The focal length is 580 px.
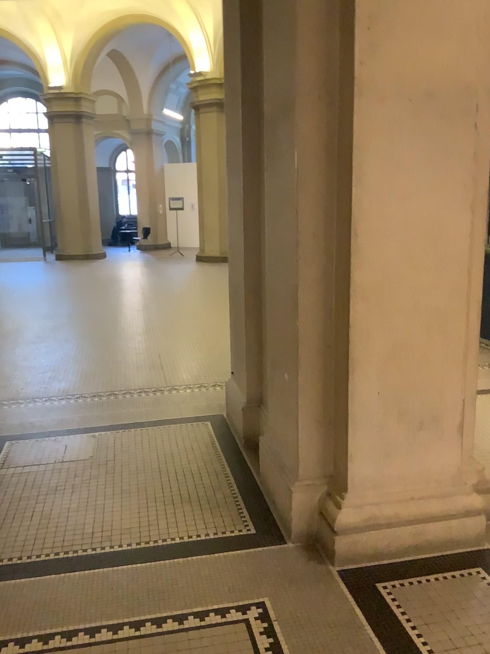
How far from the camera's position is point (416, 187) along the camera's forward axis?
2.35 metres

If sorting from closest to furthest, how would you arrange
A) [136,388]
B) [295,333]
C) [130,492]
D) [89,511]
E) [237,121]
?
[295,333]
[89,511]
[130,492]
[237,121]
[136,388]

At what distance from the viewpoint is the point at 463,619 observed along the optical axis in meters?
2.19

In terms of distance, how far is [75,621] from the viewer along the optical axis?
218 centimetres

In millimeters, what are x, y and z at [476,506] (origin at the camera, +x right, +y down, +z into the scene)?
(1049, 811, 2673)

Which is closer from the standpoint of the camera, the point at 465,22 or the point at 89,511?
the point at 465,22

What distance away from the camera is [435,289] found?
247 centimetres

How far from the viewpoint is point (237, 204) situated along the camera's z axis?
140 inches

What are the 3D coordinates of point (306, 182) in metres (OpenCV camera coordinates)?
(0.27, -0.63, 2.52)

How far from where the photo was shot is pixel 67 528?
2.82m

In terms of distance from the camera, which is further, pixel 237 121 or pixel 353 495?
pixel 237 121

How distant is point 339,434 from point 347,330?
1.75 feet

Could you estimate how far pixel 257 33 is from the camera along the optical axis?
10.4ft

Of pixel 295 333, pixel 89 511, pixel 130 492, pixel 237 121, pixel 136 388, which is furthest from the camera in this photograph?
pixel 136 388

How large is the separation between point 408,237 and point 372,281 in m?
0.23

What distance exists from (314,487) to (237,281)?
1.47 meters

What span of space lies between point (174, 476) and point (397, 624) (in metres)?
1.55

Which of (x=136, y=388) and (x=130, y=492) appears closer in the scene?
(x=130, y=492)

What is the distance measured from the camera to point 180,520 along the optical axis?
9.49 ft

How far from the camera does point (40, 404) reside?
4.51 meters

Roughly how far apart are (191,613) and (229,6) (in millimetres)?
3210

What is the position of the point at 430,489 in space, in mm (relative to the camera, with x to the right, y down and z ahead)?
(828, 727, 2637)

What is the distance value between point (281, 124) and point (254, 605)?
2015mm
